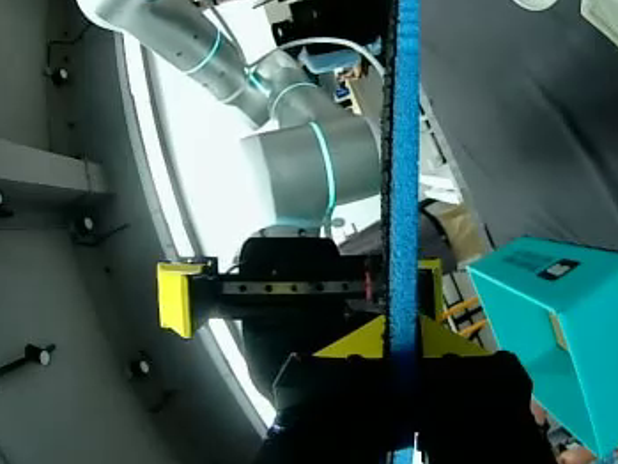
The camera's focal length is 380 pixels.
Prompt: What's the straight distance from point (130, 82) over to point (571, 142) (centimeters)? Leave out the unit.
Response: 355.0

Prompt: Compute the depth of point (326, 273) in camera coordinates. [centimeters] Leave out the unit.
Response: 22.4

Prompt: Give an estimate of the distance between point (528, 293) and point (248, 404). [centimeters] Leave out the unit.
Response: 314.8

